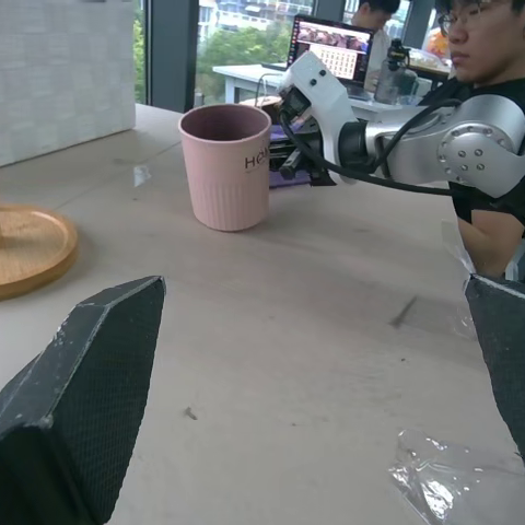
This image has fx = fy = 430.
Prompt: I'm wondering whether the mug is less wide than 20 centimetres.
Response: yep

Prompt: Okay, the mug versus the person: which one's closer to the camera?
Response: the mug

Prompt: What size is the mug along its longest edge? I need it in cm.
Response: 12.0 centimetres

